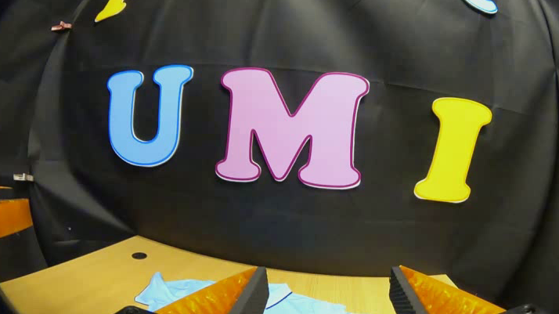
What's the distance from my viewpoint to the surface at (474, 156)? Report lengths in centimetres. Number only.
49.7
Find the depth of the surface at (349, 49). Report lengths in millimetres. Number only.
560
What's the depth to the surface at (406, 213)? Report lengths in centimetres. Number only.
55.3
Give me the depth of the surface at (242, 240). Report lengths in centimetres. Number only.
68.6
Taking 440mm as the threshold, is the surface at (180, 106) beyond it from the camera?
Yes
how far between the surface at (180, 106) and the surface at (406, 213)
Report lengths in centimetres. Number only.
68.2
